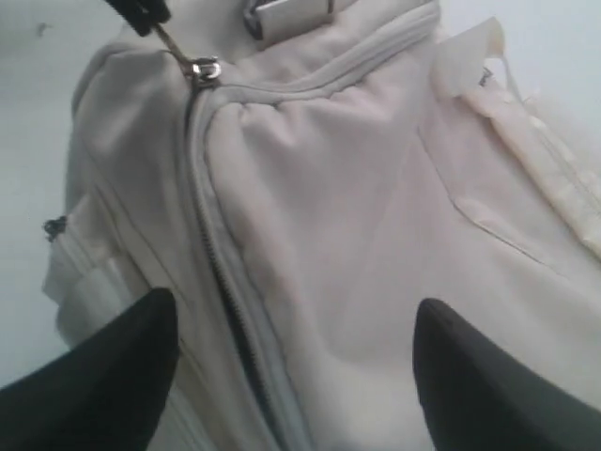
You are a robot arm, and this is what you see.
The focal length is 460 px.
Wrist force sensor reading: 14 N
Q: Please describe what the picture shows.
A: The picture shows a pale, pinkish-grey fabric item with a zipper running along it, lying on a light surface, with two dark gripper fingers at the bottom edge.
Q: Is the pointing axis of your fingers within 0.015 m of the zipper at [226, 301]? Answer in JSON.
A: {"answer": false}
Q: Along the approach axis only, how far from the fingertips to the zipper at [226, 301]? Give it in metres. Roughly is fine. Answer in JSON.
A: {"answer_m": 0.05}
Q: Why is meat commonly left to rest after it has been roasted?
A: Resting allows the juices to redistribute, so that the meat stays moist when it is carved.
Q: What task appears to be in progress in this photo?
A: Handling a zipper on a fabric item
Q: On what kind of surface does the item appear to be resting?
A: It appears to be resting on a plain, light-coloured surface.
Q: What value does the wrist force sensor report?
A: The wrist force sensor reports 14 N.
